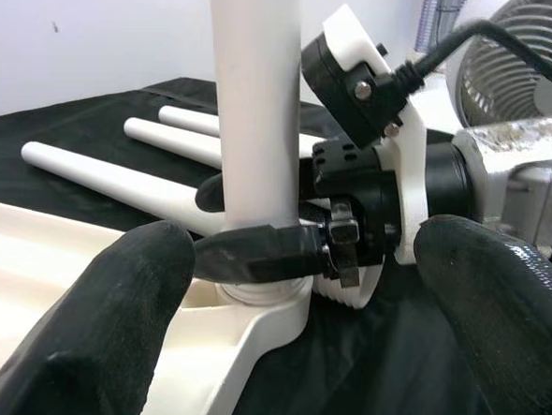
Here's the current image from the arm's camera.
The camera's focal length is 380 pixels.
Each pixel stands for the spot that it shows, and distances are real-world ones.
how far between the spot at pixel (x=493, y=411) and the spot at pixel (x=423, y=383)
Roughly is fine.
approx. 163 mm
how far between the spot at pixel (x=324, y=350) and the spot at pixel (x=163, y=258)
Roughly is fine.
approx. 183 mm
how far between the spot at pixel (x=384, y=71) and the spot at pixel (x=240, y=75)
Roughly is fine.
approx. 60 mm
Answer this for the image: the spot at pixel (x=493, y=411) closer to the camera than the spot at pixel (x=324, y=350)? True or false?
true
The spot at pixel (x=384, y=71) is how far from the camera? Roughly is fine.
approx. 148 mm
